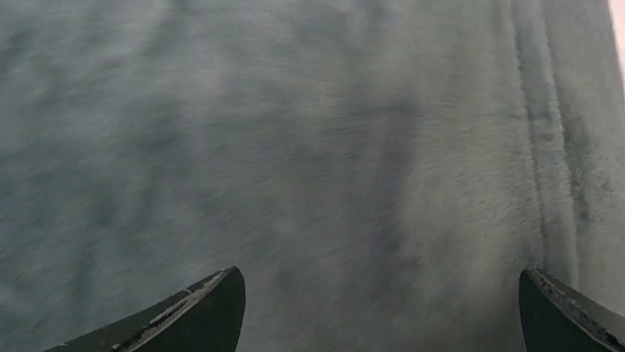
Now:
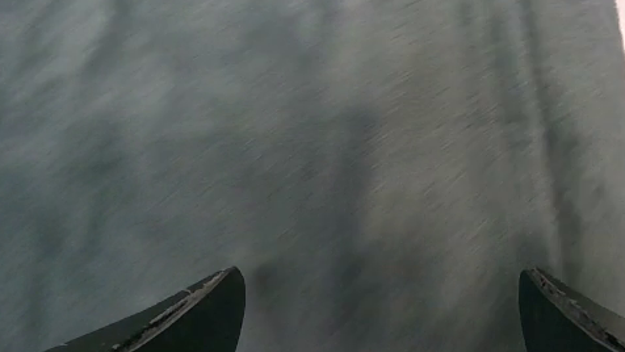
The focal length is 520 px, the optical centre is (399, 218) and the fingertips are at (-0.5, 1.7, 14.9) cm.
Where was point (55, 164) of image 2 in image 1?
[113, 138]
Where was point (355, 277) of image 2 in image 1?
[395, 252]
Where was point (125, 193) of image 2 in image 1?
[180, 168]
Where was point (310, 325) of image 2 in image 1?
[348, 298]
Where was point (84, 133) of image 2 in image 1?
[144, 110]
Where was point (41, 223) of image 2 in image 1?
[95, 194]
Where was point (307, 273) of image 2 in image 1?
[348, 249]
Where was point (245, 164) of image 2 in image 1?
[297, 146]
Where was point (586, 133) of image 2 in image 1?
[594, 134]
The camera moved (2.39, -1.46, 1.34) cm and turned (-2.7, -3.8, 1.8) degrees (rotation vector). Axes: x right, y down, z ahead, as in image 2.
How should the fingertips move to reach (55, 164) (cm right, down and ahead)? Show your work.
Same point in image 1: (113, 138)
Lens distortion: small
With the camera's turn undone = (113, 138) rotated by (2.7, 3.8, -1.8) degrees = (152, 124)
Shift in x = 152 - 55 = 97 px
Pixels from centre = 152 - 399 = -247 px
Depth = (focal length × move right - pixels from centre × move ahead) / shift = (520 × 2.39 - (-247) × 1.34) / 97 = (1242.8 - (-330.98)) / 97 = 1573.78 / 97 = 16.2 cm
Right of the camera = (x - centre x) × depth / focal length = (55 - 399) × 16.2 / 520 = -10.7 cm
Down from the camera = (y - centre y) × depth / focal length = (164 - 218) × 16.2 / 520 = -1.7 cm
From the fingertips = (right, down, depth) - fingertips = (-10.7, -1.7, 16.2) - (-0.5, 1.7, 14.9) = (-10.2, -3.4, 1.3) cm
Between the fingers? no
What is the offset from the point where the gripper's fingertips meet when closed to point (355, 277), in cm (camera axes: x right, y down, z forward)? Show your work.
Same point in image 1: (395, 252)
Lens distortion: small
With the camera's turn undone = (395, 252) rotated by (2.7, 3.8, -1.8) degrees = (430, 227)
Shift in x = 430 - 355 = 75 px
Pixels from centre = 430 - 399 = 31 px
Depth = (focal length × move right - pixels from centre × move ahead) / shift = (520 × 2.39 - 31 × 1.34) / 75 = (1242.8 - 41.54) / 75 = 1201.26 / 75 = 16.0 cm
Right of the camera = (x - centre x) × depth / focal length = (355 - 399) × 16.0 / 520 = -1.4 cm
Down from the camera = (y - centre y) × depth / focal length = (277 - 218) × 16.0 / 520 = 1.8 cm
From the fingertips = (right, down, depth) - fingertips = (-1.4, 1.8, 16.0) - (-0.5, 1.7, 14.9) = (-0.9, 0.1, 1.1) cm
Between the fingers? maybe
